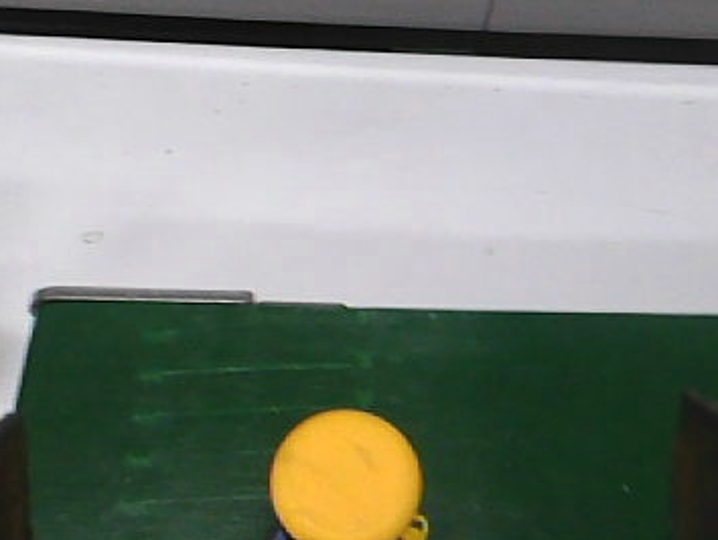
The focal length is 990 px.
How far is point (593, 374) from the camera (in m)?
0.346
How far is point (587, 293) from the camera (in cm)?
43.9
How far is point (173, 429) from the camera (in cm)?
33.2
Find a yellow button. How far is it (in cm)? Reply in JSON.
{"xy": [343, 471], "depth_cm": 27.3}
